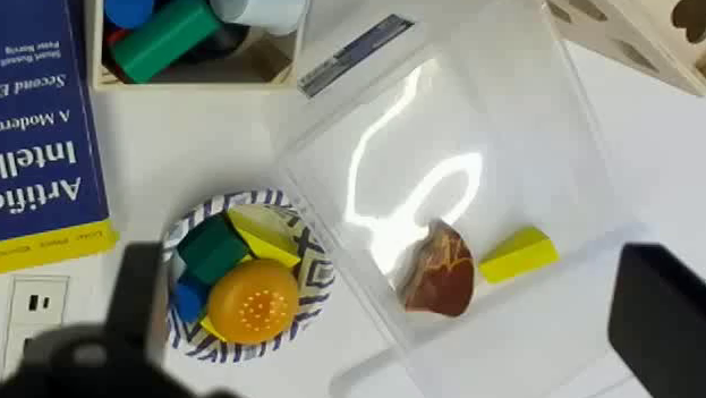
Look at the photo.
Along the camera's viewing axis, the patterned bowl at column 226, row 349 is 61.7 centimeters out.
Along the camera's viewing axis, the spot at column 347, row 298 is 68.8 centimeters out.
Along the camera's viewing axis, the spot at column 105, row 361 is 11.1 centimeters out.
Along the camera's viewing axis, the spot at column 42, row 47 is 44.9 centimeters out.
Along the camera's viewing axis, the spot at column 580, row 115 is 64.8 centimeters out.
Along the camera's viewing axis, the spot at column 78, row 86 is 46.5 centimeters out.
